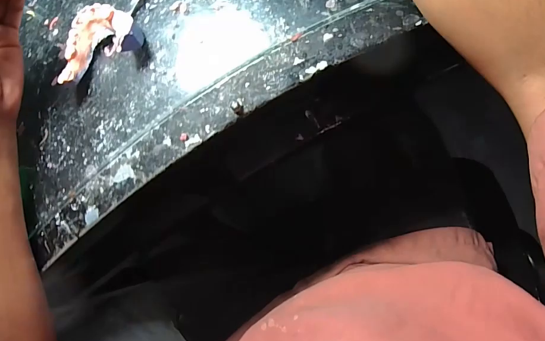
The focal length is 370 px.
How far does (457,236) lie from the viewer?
37.6 cm

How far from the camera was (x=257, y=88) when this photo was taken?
9.60 inches

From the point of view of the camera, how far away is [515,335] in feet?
0.495

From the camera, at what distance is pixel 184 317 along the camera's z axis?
48.3 cm

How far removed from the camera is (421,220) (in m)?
0.392
